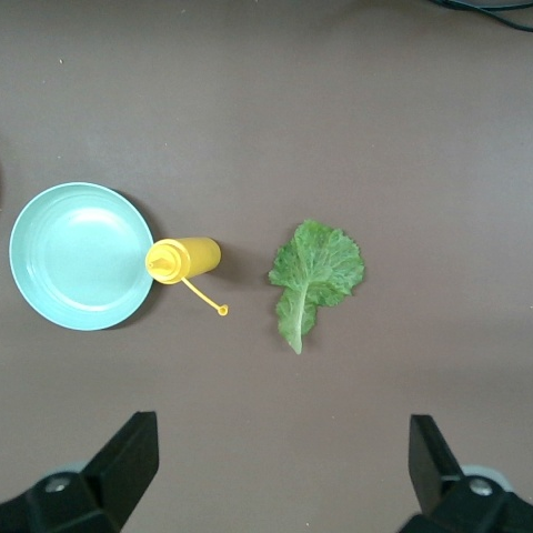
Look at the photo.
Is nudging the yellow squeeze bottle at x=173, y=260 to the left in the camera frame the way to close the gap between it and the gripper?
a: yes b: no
b: no
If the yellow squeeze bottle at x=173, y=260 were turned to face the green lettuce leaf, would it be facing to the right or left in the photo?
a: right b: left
a: right
